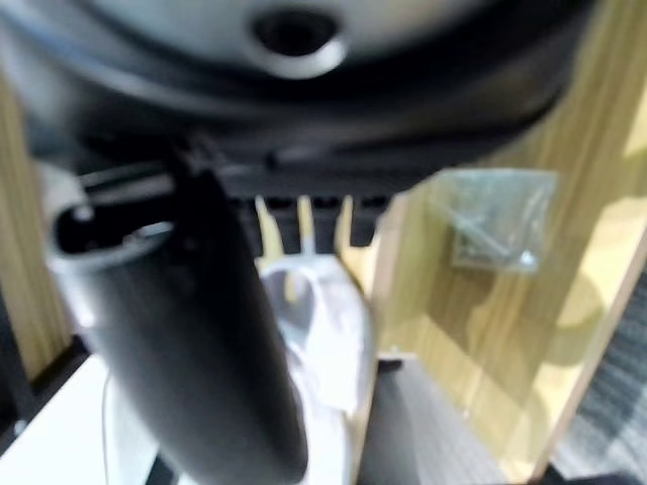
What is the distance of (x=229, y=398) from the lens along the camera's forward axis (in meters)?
0.079

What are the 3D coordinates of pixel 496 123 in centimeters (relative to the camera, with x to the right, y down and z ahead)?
(3.4, -2.5, 6.0)

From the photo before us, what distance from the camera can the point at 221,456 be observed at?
8.5 centimetres

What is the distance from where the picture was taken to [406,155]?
0.213 ft

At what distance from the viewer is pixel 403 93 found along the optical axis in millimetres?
54

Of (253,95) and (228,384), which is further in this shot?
(228,384)

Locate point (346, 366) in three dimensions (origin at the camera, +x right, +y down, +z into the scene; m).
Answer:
(0.014, 0.069, 0.186)

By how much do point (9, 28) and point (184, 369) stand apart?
0.066 meters

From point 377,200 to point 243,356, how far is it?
6.3cm

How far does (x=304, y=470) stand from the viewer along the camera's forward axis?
0.108m

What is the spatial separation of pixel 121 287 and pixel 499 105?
3.10 inches

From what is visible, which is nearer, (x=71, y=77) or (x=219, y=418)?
(x=71, y=77)

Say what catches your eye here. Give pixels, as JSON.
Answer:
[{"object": "grey slipper", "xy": [324, 322]}]

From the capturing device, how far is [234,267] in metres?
0.070

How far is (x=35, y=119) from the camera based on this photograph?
0.054 meters

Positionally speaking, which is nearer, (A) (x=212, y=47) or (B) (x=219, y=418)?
(A) (x=212, y=47)

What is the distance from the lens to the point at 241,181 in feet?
0.233

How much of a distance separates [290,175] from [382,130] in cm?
2.3
